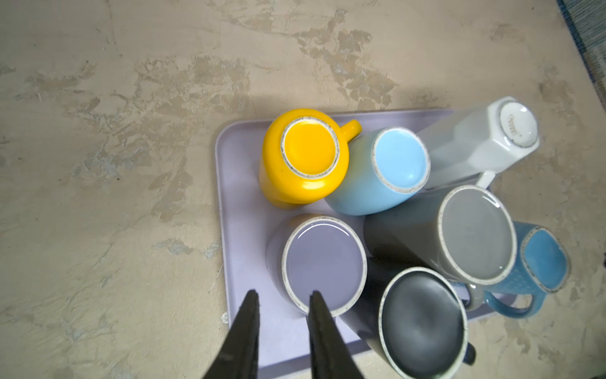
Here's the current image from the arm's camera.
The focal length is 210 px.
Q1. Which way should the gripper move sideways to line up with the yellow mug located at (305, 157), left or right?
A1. right

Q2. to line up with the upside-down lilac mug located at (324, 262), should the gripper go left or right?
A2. right

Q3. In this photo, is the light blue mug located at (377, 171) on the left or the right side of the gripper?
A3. right

